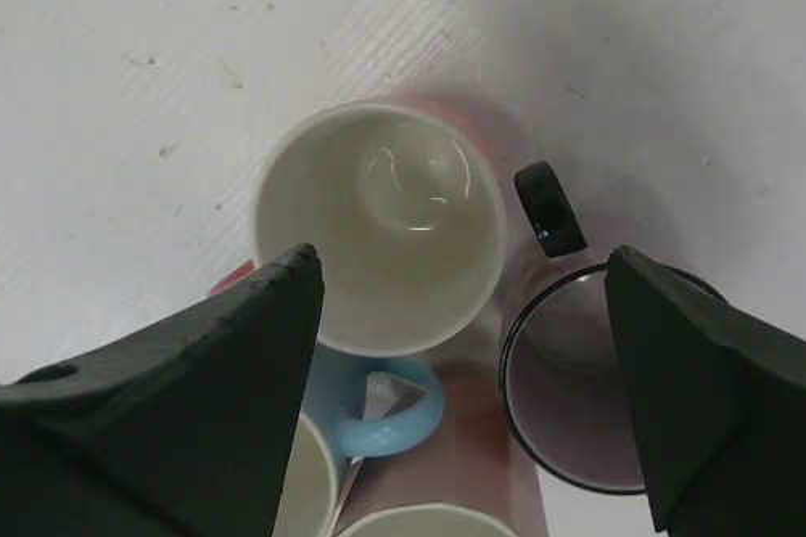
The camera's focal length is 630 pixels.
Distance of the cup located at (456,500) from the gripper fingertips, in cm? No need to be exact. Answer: Approximately 10cm.
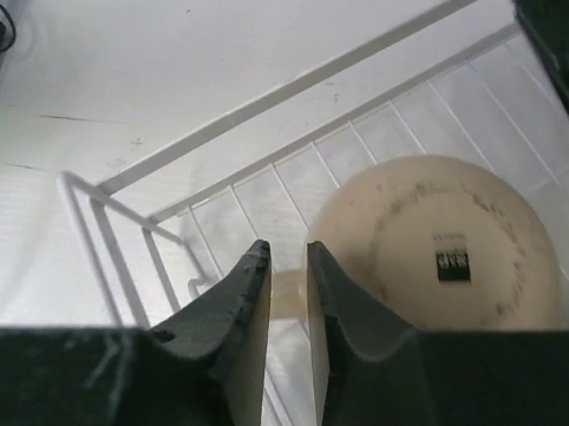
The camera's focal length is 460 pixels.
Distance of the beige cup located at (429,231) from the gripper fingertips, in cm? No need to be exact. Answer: Approximately 5cm.
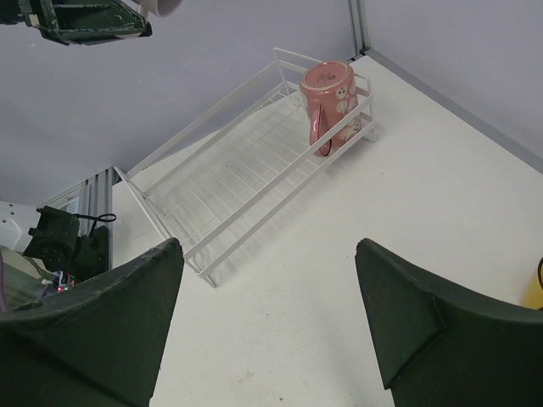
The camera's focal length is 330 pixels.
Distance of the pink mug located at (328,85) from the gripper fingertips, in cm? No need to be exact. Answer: Approximately 41cm.
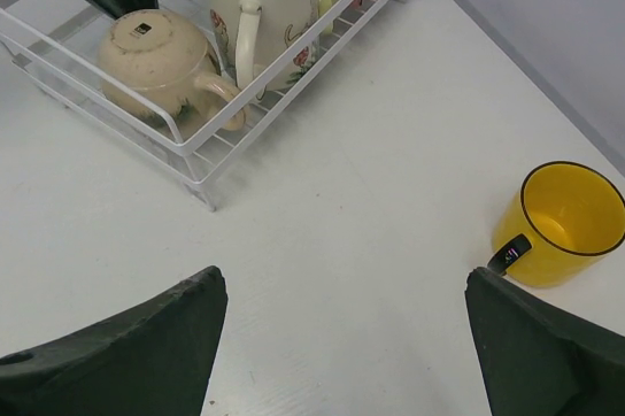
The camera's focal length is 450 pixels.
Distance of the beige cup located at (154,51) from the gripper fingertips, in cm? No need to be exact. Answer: Approximately 30cm.
